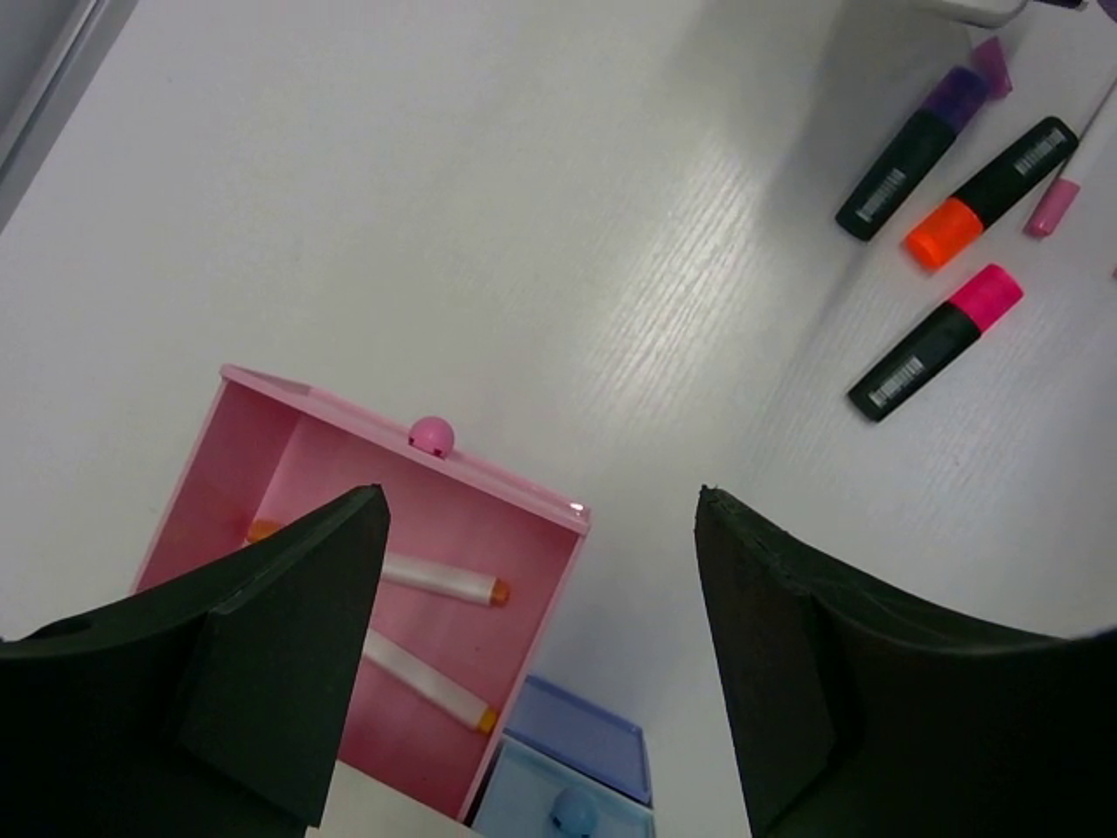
From the camera, how far is the purple cap at [960, 95]?
A) 0.373 metres B) 0.579 metres
A
Does the purple cap at [960, 95] fit in 0.05 metres of space side to side?
A) No B) Yes
B
Width across the orange-capped highlighter at [995, 191], please.
A) 0.046 metres B) 0.025 metres C) 0.156 metres D) 0.084 metres
B
